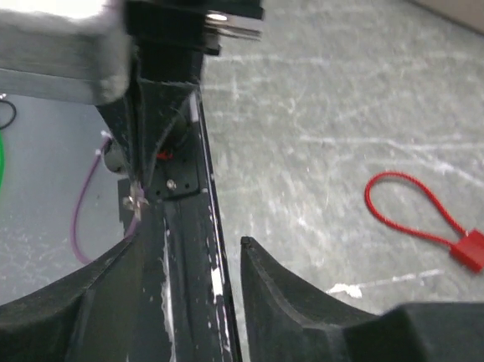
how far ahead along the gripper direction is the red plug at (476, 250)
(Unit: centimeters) Roughly 10.5 cm ahead of the tips.
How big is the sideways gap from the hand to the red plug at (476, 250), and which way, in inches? Maybe 10.6 in to the right.
